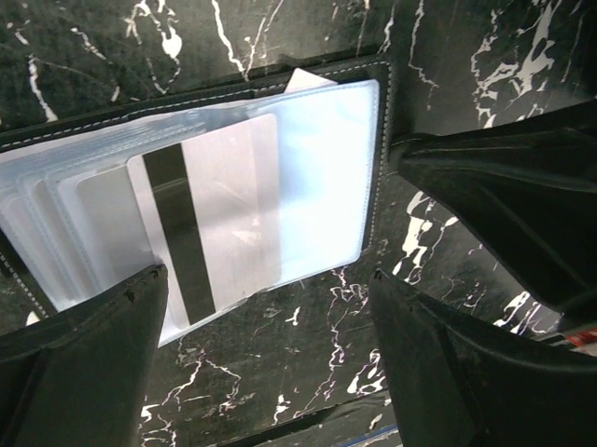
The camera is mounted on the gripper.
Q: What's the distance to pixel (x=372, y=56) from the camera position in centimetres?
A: about 15cm
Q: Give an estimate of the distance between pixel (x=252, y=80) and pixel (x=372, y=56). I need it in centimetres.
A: about 5cm
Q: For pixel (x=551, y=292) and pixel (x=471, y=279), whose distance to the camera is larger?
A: pixel (x=471, y=279)
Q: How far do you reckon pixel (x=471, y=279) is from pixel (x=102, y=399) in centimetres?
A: about 27cm
